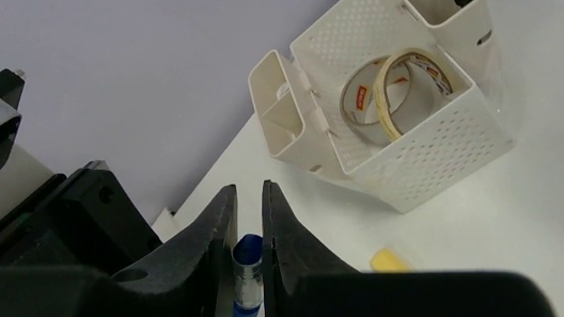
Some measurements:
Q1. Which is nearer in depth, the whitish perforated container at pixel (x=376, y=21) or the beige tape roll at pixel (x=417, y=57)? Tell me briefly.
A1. Should be the beige tape roll.

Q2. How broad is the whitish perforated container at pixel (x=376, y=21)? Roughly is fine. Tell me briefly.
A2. My estimate is 19 centimeters.

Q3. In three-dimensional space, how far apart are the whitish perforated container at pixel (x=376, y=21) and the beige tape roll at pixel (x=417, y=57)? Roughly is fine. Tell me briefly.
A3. About 9 centimeters apart.

